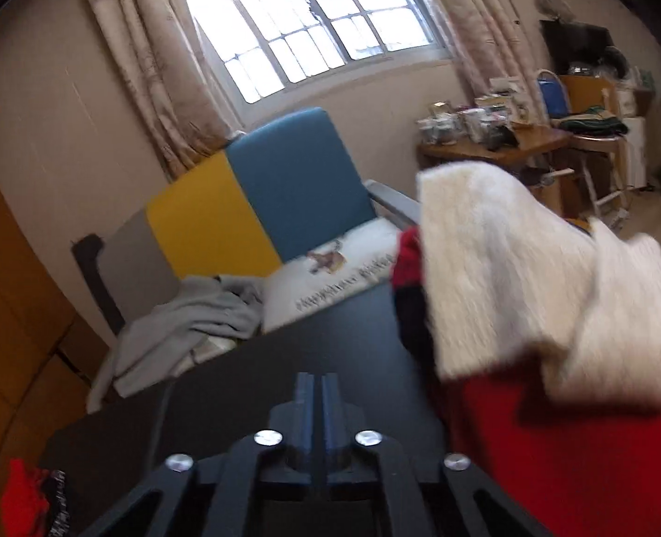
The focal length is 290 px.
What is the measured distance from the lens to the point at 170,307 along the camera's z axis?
2.899ft

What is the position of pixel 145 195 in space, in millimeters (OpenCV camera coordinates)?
(-817, -358, 1070)

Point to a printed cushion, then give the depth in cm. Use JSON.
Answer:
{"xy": [338, 271], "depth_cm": 75.5}

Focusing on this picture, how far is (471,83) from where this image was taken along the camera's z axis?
105.6cm

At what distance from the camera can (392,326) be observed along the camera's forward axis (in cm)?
41.0

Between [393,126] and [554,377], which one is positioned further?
[393,126]

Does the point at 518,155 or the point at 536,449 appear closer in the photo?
the point at 536,449

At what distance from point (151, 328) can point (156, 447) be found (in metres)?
0.584

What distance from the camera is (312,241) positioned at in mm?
990

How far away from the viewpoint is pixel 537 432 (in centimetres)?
13.8

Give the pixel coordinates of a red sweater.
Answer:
(570, 467)

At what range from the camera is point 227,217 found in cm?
94.1

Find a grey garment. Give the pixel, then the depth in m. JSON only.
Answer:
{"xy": [188, 323], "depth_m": 0.794}

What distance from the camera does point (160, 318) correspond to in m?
0.862

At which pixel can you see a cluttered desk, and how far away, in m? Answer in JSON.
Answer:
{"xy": [491, 137], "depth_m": 0.783}

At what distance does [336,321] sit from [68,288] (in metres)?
1.595

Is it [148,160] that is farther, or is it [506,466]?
[148,160]

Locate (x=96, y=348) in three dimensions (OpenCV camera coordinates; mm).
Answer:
(-1344, 416, 1190)

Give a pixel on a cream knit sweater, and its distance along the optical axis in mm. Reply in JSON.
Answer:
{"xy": [523, 282], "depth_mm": 162}

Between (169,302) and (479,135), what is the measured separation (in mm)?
1314

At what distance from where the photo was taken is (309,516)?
21.7 centimetres

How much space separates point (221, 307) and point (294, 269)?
0.263 meters
